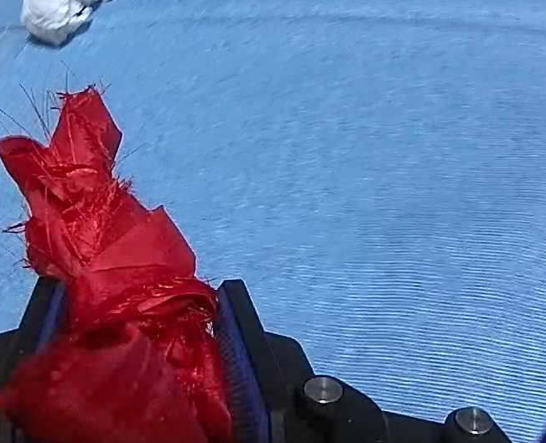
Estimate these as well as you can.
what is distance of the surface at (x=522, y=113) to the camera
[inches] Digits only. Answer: 8
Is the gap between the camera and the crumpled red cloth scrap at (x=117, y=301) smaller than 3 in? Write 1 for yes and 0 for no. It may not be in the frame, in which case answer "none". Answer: 0
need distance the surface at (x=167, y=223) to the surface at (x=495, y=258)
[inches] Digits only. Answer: 5
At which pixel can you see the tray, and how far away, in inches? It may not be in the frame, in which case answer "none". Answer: none
